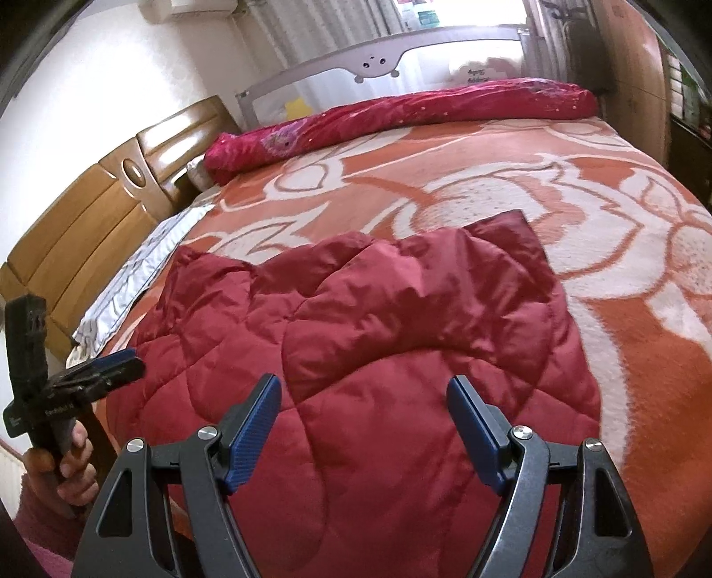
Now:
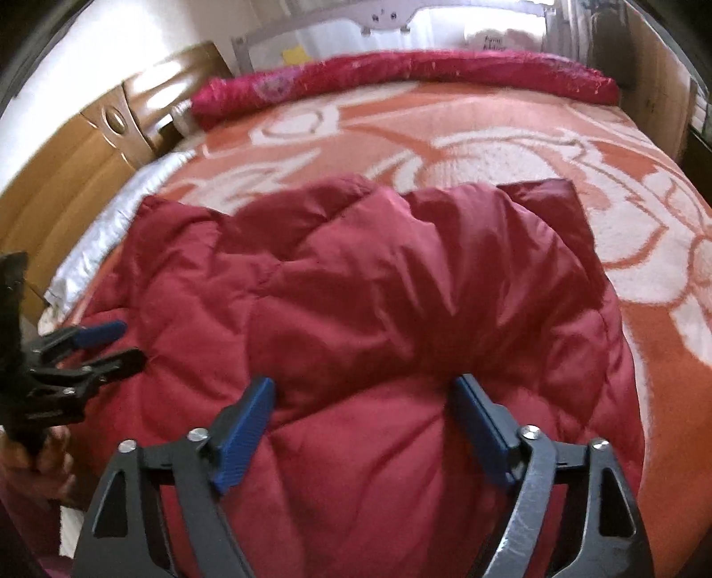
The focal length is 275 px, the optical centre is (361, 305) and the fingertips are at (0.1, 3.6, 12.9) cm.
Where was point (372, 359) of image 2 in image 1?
[375, 357]
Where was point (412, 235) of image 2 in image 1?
[400, 272]
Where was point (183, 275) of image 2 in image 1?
[225, 309]
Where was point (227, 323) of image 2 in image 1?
[268, 340]
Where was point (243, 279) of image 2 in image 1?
[278, 310]
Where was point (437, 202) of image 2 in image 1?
[417, 245]
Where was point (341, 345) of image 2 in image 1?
[351, 346]
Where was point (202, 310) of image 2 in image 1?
[245, 332]
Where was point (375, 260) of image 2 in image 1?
[373, 291]
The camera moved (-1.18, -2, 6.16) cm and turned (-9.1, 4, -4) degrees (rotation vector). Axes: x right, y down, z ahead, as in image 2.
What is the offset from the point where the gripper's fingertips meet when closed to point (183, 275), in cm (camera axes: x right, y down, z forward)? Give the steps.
Same point in image 1: (225, 309)
Lens distortion: too large to triangulate
Depth by eye ≈ 17.3 cm
Right of the camera ≈ -13.3 cm
Down from the camera ≈ -2.3 cm
Offset = (right, down, depth) − fingertips = (-13.3, -2.3, 17.3) − (0.1, 3.6, 12.9) = (-13.4, -5.9, 4.4) cm
Would closing now pinch that exact spot? no
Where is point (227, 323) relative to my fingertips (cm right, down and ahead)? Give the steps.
Same point in image 1: (268, 340)
Lens distortion: small
Without the rotation = (268, 340) rotated by (9.1, -4, 4) degrees = (246, 289)
Shift in y = 289 − 323 = -34 px
Pixels from centre = 289 − 305 = -16 px
Depth = (focal length × move down − pixels from centre × move ahead) / shift = (275 × (-2) − (-16) × 6.16) / (-34) = (-550 − (-98.56)) / (-34) = -451.44 / (-34) = 13.3 cm
Right of the camera ≈ -7.1 cm
Down from the camera ≈ 0.9 cm
Offset = (right, down, depth) − fingertips = (-7.1, 0.9, 13.3) − (0.1, 3.6, 12.9) = (-7.2, -2.7, 0.4) cm
Would closing now pinch that exact spot? no
